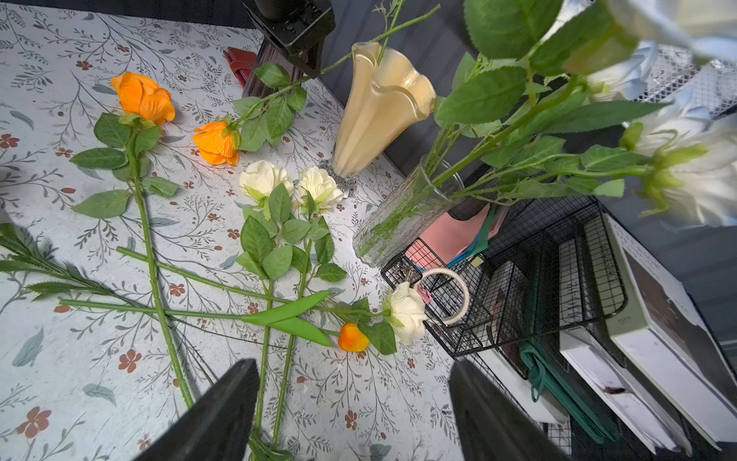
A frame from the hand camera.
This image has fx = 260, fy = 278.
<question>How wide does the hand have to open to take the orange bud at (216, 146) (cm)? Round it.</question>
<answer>Approximately 6 centimeters.</answer>
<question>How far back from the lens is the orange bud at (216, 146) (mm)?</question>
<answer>Approximately 389 millimeters.</answer>
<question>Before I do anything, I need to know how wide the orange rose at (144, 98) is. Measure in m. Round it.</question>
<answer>Approximately 0.05 meters.</answer>
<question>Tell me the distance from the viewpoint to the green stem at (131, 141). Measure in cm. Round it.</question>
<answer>Approximately 35 centimeters.</answer>
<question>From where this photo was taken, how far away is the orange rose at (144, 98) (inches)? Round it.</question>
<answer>Approximately 14 inches.</answer>
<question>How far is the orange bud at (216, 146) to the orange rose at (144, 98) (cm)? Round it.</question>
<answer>Approximately 11 centimeters.</answer>
